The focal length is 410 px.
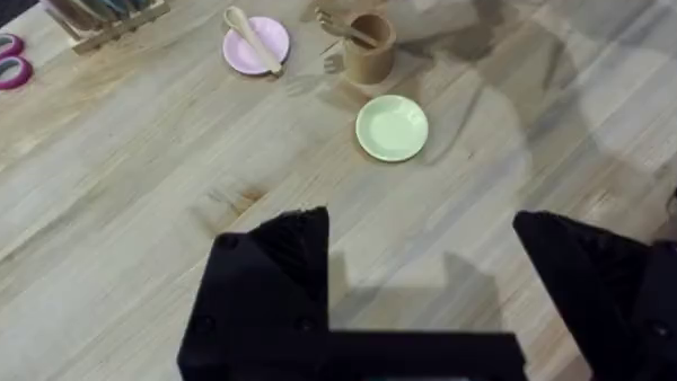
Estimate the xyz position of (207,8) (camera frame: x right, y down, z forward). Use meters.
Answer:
(-0.168, -0.233, 0.521)

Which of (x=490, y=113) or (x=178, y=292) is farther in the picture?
(x=490, y=113)

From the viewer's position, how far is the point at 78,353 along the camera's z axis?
40.3 centimetres

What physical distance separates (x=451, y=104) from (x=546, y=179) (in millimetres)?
130

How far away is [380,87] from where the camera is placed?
482 millimetres

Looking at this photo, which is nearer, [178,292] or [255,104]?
[178,292]

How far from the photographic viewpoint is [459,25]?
0.50m

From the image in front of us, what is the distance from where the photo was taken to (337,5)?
0.52 metres

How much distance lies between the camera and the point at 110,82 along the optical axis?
49.3 centimetres

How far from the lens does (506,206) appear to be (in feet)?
1.43

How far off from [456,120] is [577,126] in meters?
0.13

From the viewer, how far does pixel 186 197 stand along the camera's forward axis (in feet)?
1.47

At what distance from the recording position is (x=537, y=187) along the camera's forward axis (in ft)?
1.45

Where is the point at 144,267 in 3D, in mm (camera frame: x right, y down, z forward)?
(-203, 81, 427)

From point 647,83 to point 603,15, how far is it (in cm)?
10.0

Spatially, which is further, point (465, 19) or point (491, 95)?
point (465, 19)

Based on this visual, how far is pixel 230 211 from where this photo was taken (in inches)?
17.43

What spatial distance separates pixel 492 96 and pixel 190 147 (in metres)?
0.35

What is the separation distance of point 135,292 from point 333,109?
289 mm

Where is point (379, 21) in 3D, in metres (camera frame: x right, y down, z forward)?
(0.045, -0.184, 0.449)

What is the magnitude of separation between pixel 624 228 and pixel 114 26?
620 millimetres
